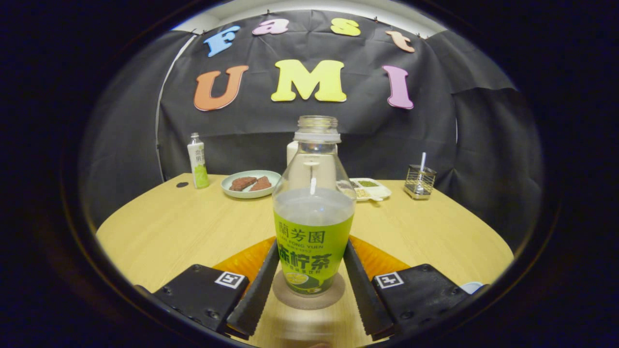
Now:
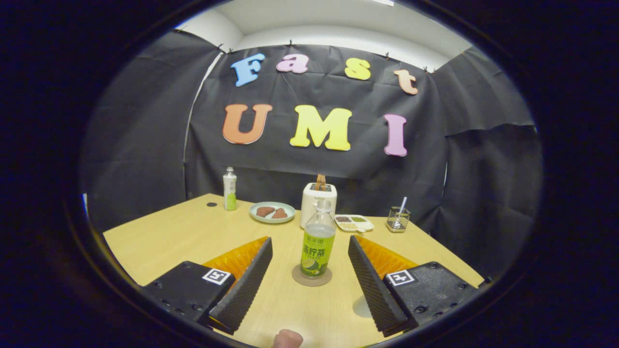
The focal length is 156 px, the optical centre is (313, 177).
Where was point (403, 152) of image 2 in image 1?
[409, 105]
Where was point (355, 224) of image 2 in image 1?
[366, 191]
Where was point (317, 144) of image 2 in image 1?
[305, 96]
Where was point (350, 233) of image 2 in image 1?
[361, 203]
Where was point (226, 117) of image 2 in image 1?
[197, 87]
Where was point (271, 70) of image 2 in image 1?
[246, 36]
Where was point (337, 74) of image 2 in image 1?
[323, 31]
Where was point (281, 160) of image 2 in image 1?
[262, 120]
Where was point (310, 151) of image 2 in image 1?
[297, 105]
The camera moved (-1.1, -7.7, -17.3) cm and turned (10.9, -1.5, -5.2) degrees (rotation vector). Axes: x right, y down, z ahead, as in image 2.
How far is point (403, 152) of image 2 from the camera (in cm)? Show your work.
In image 1: (409, 105)
Lens distortion: too large to triangulate
Estimated depth ~ 82.3 cm
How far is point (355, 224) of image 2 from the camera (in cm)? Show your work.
In image 1: (366, 191)
Lens distortion: too large to triangulate
Estimated depth ~ 58.5 cm
